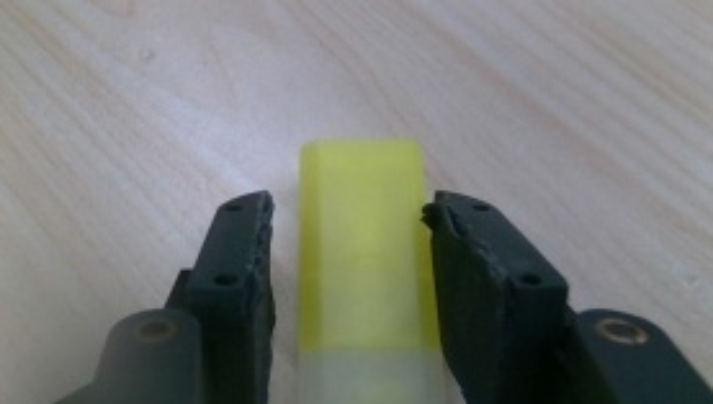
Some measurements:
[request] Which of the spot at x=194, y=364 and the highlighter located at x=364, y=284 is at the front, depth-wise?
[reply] the spot at x=194, y=364
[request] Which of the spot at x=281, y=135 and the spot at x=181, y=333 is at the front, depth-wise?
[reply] the spot at x=181, y=333
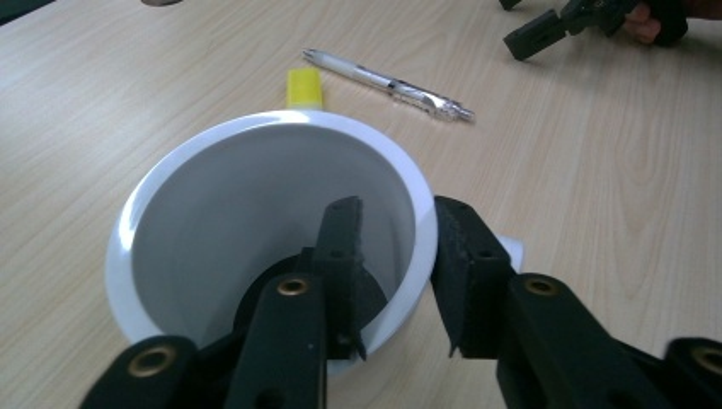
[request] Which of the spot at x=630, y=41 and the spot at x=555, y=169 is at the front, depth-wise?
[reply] the spot at x=555, y=169
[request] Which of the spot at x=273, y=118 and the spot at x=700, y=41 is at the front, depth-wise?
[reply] the spot at x=273, y=118
